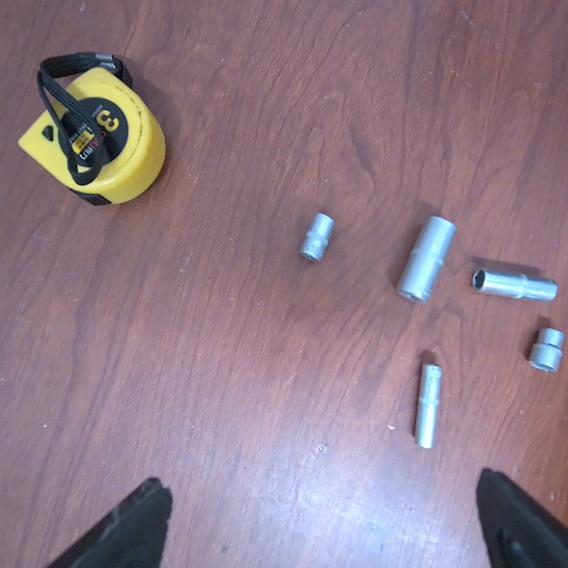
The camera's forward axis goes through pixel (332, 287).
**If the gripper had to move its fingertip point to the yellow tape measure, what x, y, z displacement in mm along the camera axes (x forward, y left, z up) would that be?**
(66, 108, 111)

